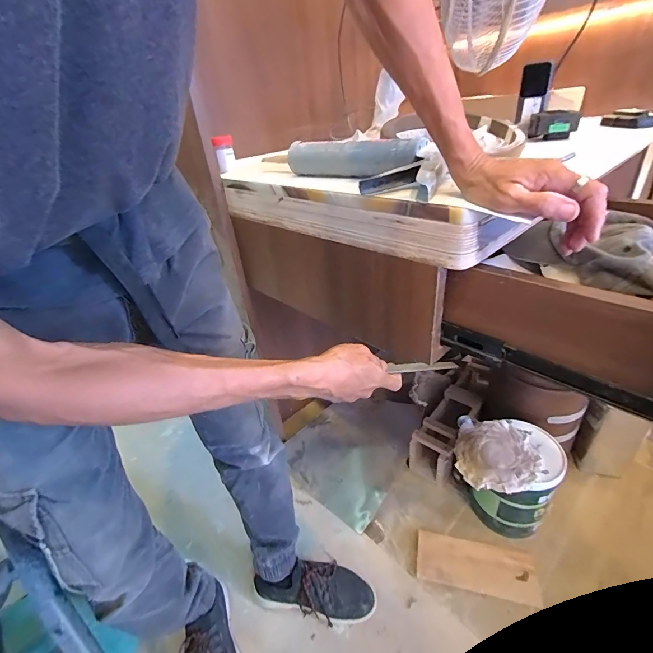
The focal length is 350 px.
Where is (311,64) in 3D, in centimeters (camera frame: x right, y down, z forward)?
(-3.6, -62.7, 84.5)

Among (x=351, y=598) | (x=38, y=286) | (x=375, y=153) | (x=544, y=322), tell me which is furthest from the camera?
(x=351, y=598)

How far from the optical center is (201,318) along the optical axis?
482mm

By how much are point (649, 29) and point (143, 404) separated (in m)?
1.286

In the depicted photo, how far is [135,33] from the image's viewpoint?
0.199m

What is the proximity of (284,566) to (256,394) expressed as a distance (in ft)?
1.758

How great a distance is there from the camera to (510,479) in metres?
0.708

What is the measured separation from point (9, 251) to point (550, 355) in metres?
0.493

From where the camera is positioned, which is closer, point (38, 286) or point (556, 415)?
point (38, 286)

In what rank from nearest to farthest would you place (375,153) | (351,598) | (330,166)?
(375,153)
(330,166)
(351,598)

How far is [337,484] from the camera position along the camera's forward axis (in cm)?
95.5

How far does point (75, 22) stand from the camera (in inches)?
7.10

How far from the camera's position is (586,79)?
36.21 inches

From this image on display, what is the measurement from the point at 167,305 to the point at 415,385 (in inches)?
35.98

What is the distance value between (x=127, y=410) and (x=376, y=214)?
352mm

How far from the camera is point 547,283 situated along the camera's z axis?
0.370m

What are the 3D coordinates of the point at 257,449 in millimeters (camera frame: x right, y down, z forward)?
(-120, 216, 618)

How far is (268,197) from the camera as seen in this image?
607mm

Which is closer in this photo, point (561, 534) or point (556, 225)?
point (556, 225)

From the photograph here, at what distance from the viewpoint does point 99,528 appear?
410mm

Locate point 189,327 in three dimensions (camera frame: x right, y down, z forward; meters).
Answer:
(-0.184, 0.001, 0.472)

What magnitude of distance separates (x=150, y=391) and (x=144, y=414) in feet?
0.068
